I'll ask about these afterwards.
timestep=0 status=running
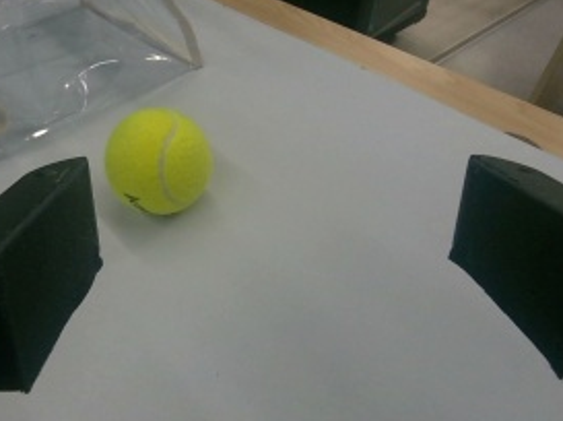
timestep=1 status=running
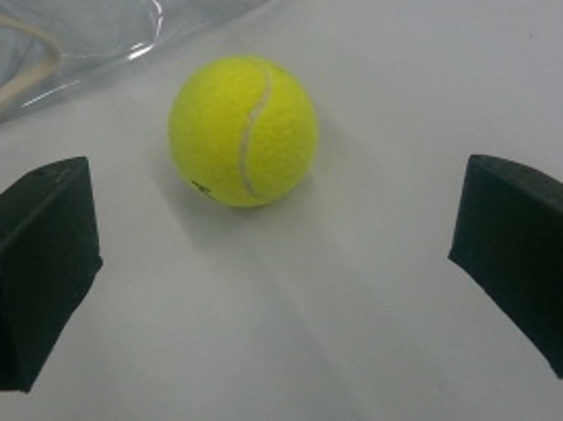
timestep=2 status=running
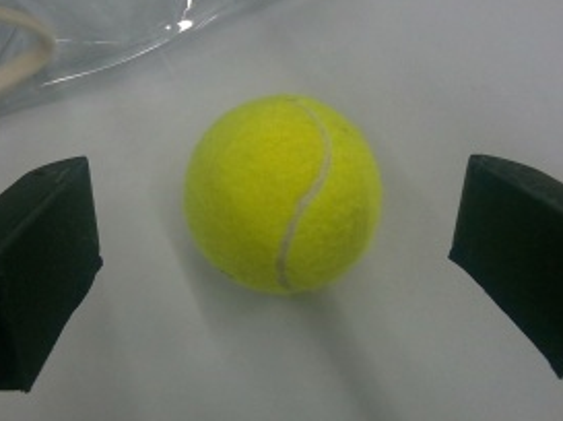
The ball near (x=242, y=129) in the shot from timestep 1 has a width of 0.064 meters.
